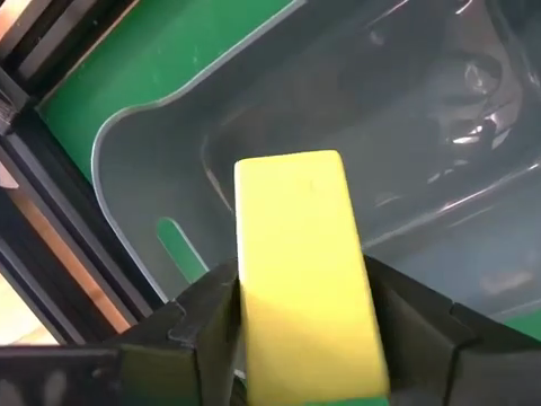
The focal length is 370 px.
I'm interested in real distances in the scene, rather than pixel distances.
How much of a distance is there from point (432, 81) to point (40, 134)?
0.202 m

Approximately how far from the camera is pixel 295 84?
0.156 m

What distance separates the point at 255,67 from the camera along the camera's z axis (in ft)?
0.498

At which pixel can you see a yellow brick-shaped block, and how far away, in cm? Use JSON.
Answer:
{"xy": [304, 265], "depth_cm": 8.6}

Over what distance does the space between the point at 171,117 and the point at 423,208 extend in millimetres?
114

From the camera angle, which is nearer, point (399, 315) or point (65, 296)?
point (399, 315)

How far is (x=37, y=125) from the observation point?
0.667 feet

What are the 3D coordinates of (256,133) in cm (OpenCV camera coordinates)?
(-0.7, -3.2, 16.8)

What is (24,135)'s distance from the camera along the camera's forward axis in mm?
199

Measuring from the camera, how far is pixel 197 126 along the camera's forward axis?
16.8 centimetres

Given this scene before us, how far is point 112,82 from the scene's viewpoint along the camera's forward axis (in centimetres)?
18.5

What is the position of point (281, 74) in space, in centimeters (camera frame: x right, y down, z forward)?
(0.5, -5.5, 15.6)

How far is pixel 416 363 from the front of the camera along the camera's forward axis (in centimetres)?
7.2

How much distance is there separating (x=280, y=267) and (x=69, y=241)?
0.179 metres

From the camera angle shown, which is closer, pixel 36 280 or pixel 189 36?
pixel 189 36

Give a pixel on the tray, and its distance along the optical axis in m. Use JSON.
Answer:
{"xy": [413, 169], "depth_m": 0.155}

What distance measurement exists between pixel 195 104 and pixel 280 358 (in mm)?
112

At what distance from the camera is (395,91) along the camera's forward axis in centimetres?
14.8

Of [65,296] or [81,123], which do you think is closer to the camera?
[81,123]
